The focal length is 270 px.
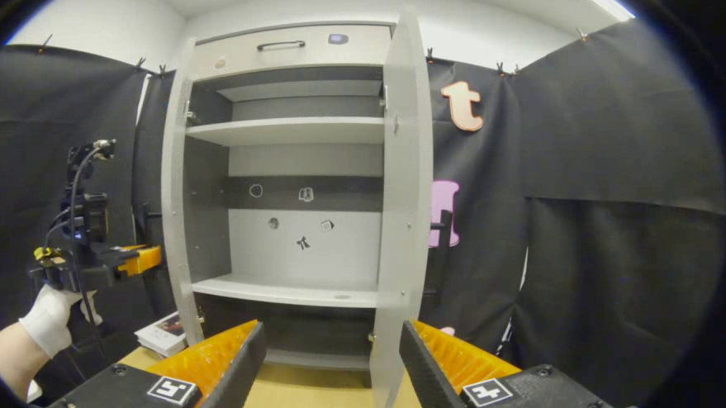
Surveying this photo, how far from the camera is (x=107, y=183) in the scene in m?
0.684

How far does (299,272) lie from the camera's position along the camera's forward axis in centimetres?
88.0

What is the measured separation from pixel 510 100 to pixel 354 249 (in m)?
1.191

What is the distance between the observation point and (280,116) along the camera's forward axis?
0.809 meters

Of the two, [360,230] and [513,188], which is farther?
[513,188]

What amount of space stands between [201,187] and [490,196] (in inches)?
45.96

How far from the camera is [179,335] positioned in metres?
0.580

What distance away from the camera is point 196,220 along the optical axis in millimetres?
602

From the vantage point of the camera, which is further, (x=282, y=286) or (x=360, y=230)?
(x=360, y=230)

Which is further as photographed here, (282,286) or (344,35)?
(282,286)

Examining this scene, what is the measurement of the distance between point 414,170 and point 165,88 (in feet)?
4.271

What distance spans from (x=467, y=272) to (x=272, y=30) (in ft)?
4.285

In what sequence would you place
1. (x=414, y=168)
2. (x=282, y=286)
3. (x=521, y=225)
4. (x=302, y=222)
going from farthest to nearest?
1. (x=521, y=225)
2. (x=302, y=222)
3. (x=282, y=286)
4. (x=414, y=168)

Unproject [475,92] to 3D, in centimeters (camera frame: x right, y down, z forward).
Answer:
(58.1, -64.7, 114.7)

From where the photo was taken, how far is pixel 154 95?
0.864 meters

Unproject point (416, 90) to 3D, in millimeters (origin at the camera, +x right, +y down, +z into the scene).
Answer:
(68, -155, 289)

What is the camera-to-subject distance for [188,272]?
1.629 feet

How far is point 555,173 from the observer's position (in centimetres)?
93.9

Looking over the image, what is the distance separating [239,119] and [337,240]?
59.0 cm

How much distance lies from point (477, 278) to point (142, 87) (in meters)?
1.927

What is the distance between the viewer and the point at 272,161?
2.765 feet

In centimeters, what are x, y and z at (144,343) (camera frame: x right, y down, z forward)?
(-68.8, 49.9, 50.6)

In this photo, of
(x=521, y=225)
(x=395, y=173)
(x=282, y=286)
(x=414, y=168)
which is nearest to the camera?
(x=414, y=168)
